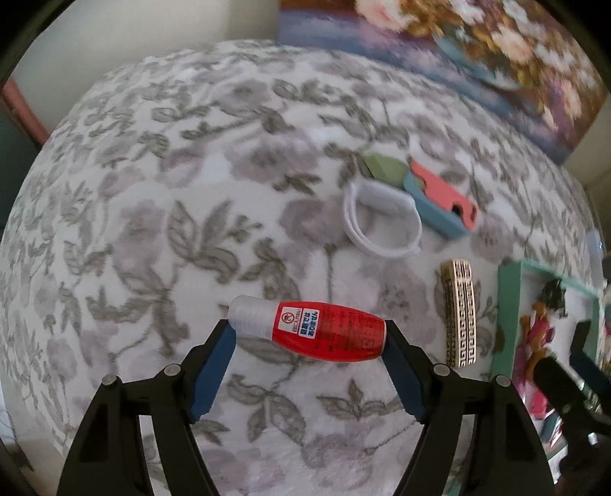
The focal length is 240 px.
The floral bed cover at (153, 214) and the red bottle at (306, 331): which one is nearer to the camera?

the red bottle

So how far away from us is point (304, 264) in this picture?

16 cm

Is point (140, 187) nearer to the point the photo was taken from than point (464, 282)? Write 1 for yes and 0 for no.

0

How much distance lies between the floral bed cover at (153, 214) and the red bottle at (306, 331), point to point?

16 cm

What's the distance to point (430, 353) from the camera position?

14 cm

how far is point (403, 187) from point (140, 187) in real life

23 cm

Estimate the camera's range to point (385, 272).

16 cm

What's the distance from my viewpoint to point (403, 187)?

16 cm

